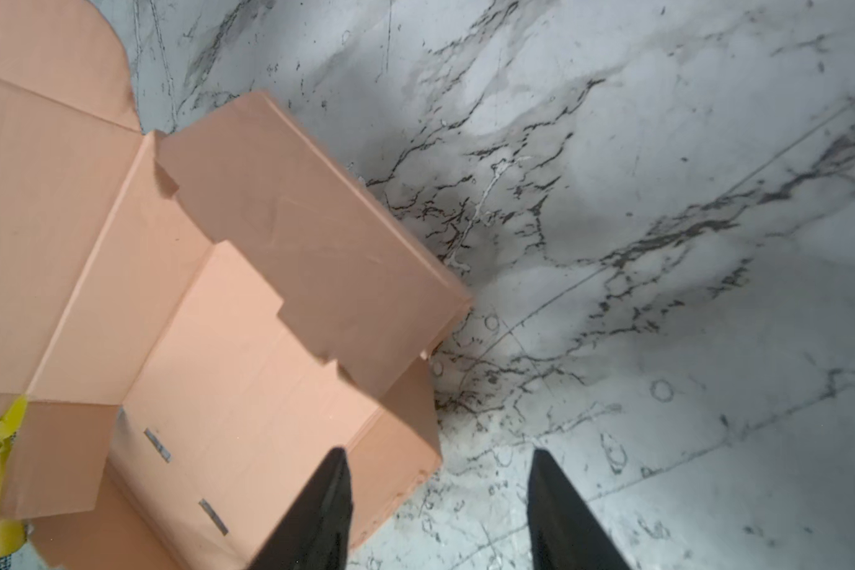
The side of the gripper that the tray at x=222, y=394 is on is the left.
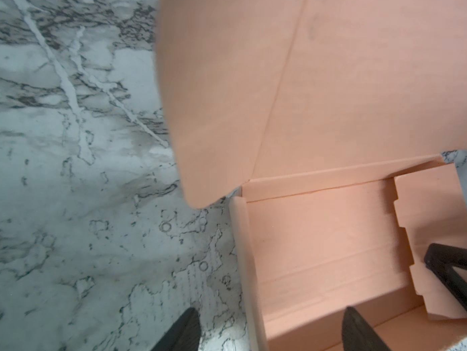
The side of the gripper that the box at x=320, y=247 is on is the right.
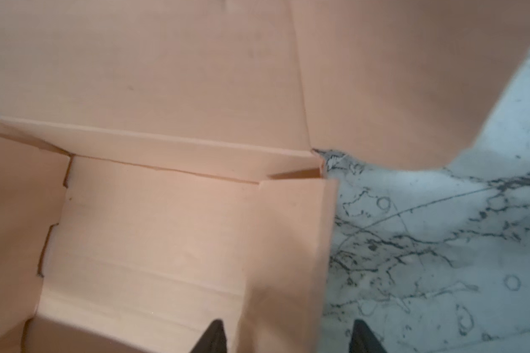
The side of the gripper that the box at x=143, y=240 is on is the left.
